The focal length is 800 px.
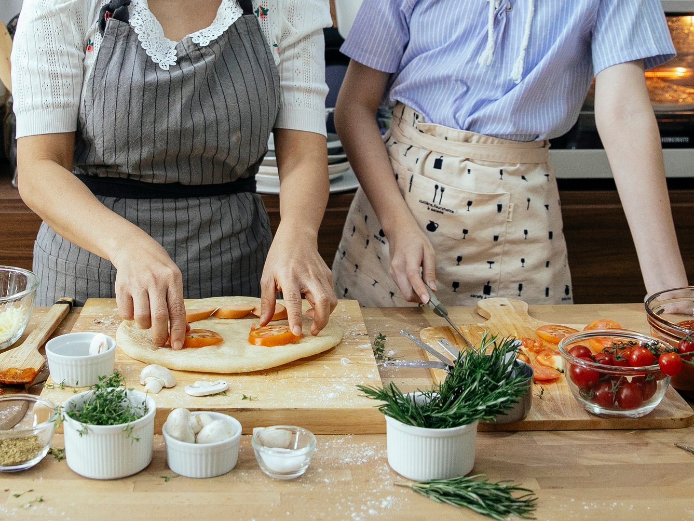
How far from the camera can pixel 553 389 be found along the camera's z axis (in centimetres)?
113

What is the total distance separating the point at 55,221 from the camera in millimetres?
1262

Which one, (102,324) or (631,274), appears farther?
(631,274)

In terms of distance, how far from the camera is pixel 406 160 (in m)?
1.67

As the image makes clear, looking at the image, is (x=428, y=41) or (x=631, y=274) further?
(x=631, y=274)

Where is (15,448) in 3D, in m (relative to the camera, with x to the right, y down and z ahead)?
(-0.37, 0.21, 0.89)

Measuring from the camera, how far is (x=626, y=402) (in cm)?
104

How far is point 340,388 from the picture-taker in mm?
1087

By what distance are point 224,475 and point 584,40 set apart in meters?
1.10

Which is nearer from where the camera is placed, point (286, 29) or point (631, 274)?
point (286, 29)

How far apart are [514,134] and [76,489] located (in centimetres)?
106

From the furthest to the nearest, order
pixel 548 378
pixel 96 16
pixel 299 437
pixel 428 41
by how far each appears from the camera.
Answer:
pixel 428 41 → pixel 96 16 → pixel 548 378 → pixel 299 437

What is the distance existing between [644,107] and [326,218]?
100 cm

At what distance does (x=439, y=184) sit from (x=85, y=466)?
958 mm

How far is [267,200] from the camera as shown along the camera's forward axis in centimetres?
225

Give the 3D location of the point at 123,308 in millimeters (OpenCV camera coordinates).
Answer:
(-311, 66, 1104)

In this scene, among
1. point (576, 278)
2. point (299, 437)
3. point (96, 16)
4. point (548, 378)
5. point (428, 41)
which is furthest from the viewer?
point (576, 278)

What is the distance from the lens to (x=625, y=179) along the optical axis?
1466 mm

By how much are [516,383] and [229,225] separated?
732 mm

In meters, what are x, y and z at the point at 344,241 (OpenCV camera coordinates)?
(-0.01, -0.04, 1.83)

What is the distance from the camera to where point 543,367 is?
3.86 feet

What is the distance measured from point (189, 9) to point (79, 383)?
74cm

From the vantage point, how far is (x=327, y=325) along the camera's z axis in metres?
1.29
